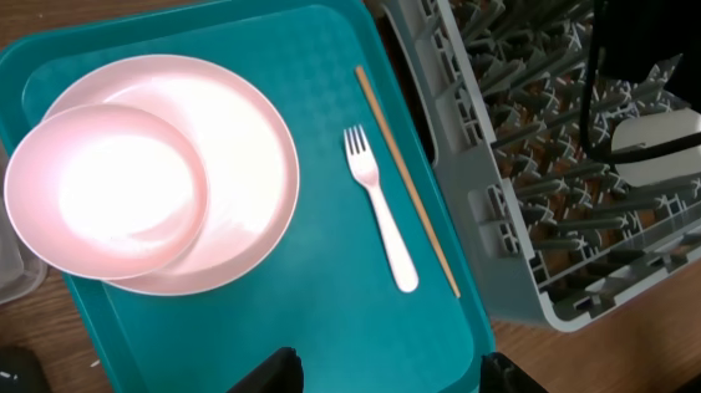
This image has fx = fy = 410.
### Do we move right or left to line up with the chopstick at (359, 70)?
left

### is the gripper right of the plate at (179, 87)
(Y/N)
Y

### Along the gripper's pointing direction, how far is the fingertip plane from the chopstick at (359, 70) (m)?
0.333 metres

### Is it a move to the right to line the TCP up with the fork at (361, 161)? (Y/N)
N

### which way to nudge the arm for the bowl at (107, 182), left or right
left

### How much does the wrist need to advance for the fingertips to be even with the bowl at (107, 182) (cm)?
21.6 centimetres

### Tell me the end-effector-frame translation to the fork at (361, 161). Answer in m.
left by 0.028 metres, down by 0.039 metres, forward by 0.288 metres

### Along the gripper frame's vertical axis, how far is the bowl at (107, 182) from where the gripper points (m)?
down by 0.032 metres

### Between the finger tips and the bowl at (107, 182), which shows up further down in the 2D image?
the finger tips

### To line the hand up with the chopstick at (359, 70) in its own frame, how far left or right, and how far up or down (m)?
left by 0.031 metres, up by 0.036 metres

